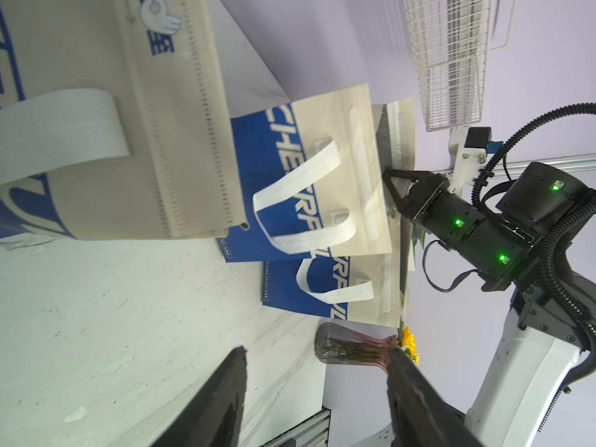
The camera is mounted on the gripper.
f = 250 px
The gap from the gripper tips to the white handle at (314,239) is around 194 mm.
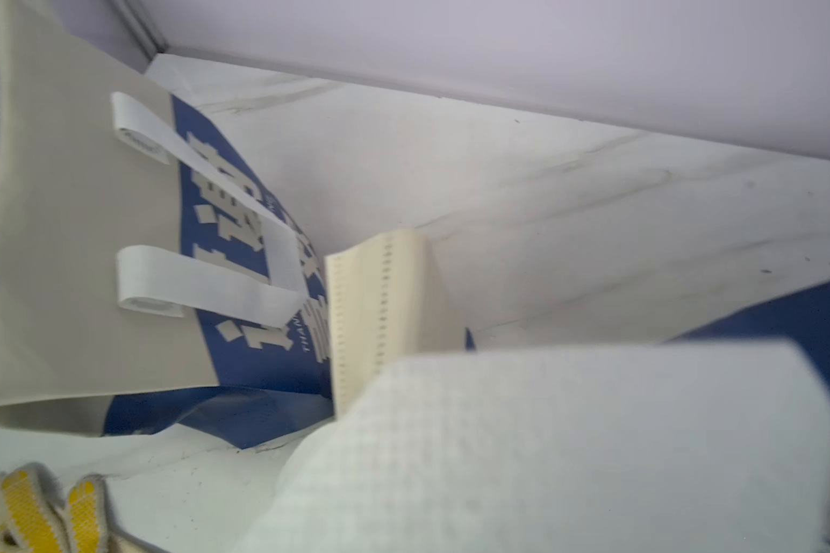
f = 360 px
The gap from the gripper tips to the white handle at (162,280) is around 144 mm.
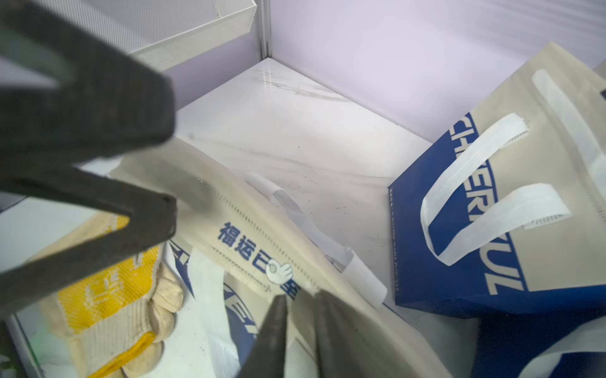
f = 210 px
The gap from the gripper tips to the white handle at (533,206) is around 184 mm.
